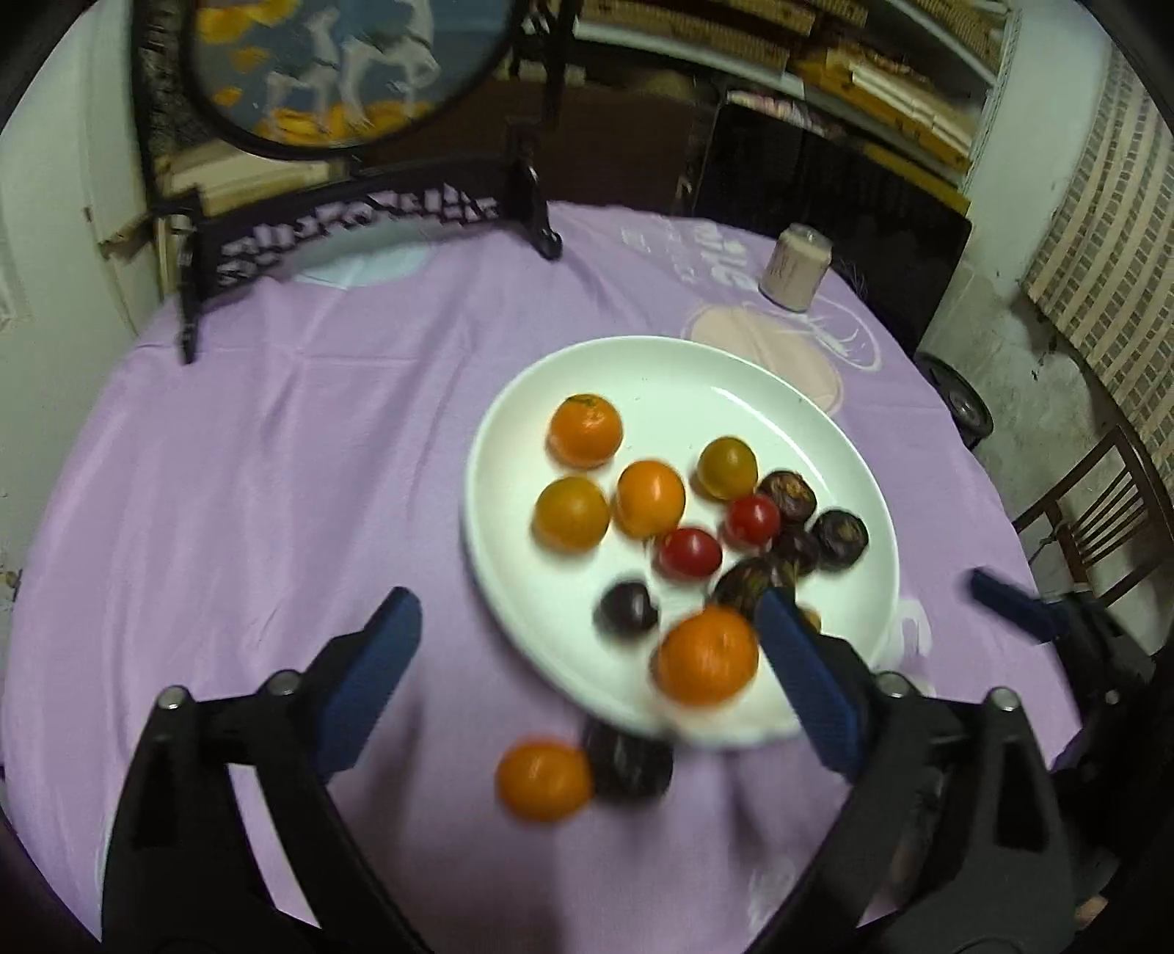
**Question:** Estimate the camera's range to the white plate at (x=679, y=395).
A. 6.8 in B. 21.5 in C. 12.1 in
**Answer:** C

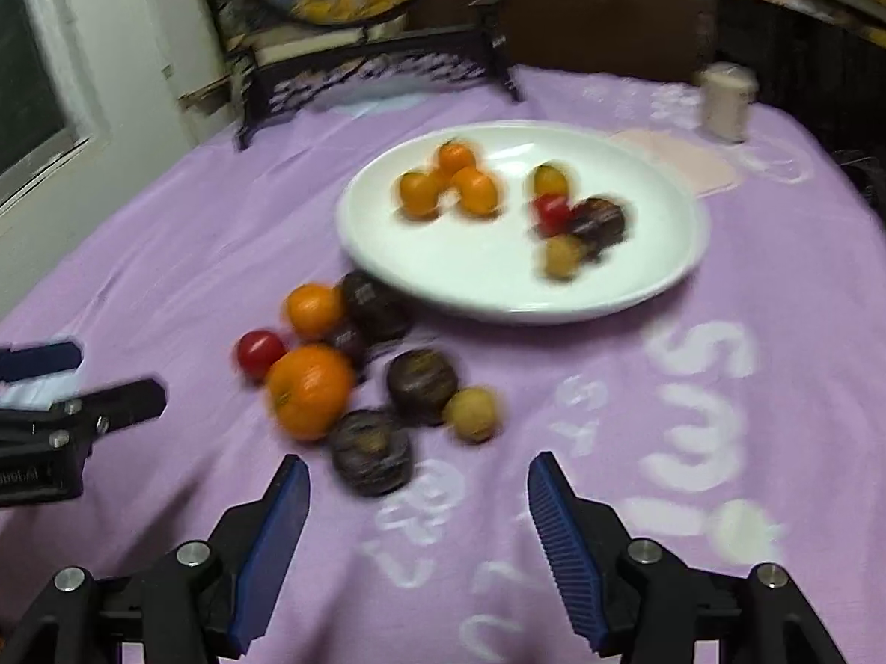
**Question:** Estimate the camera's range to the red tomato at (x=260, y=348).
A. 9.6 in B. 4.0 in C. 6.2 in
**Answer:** A

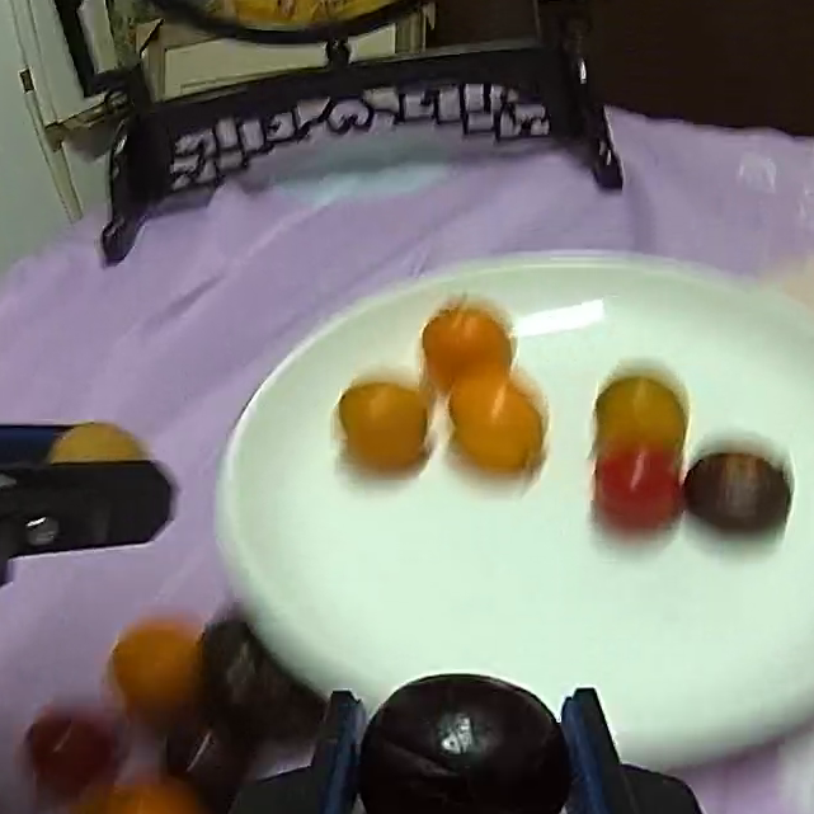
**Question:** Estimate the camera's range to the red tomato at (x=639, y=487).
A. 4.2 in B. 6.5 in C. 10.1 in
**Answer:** C

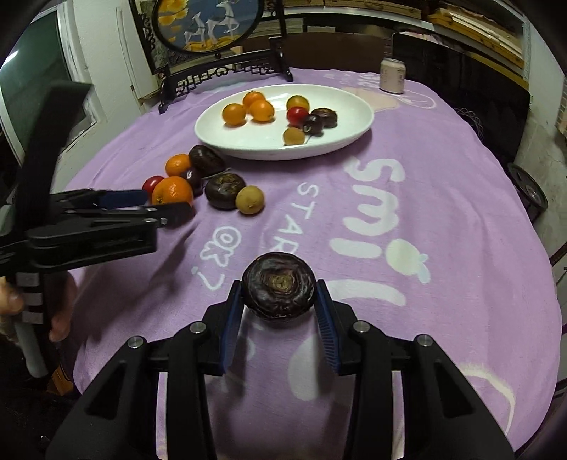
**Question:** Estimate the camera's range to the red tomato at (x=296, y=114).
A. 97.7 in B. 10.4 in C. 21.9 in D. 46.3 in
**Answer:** B

